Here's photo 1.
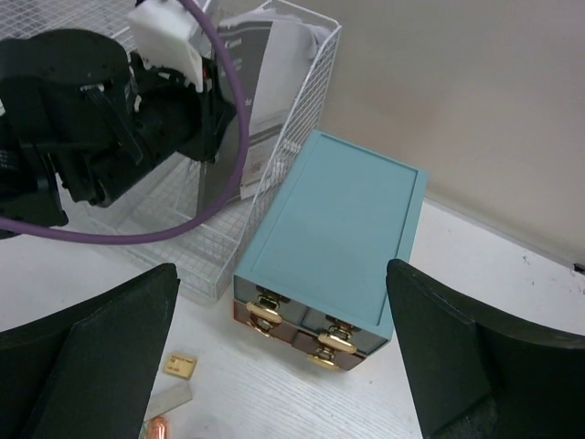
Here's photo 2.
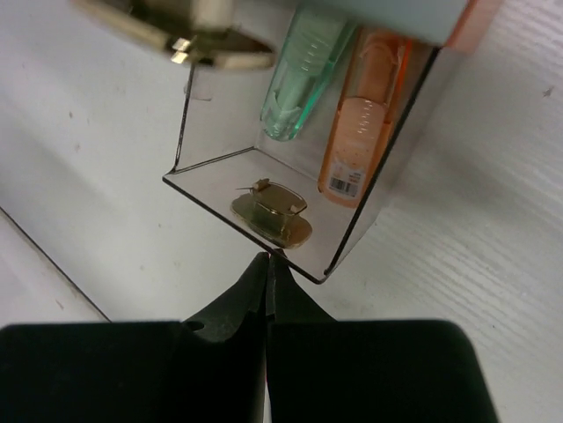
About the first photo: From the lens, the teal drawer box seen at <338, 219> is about 40 cm away.
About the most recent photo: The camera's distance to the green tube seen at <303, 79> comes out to 16 cm.
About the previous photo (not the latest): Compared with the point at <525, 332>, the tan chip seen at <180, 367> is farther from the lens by 35 cm.
